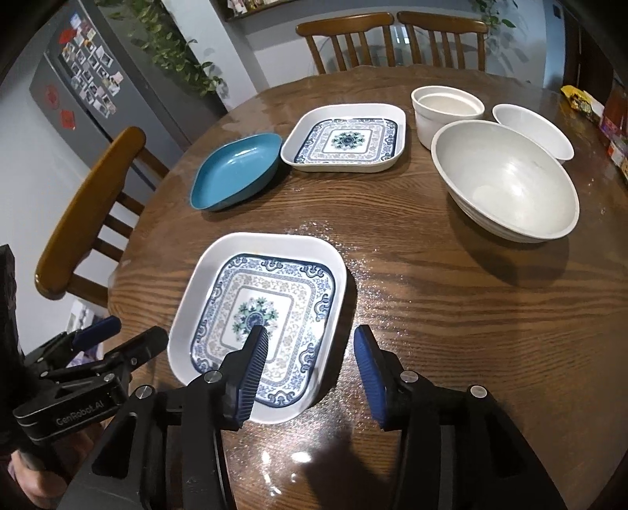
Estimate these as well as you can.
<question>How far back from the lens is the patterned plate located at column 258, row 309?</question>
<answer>197 mm</answer>
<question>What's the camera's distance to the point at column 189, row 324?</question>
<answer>206 mm</answer>
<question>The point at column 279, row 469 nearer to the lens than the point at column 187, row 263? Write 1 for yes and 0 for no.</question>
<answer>1</answer>
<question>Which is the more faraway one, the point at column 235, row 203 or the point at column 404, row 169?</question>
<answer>the point at column 235, row 203</answer>
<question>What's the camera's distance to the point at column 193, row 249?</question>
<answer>266 mm</answer>
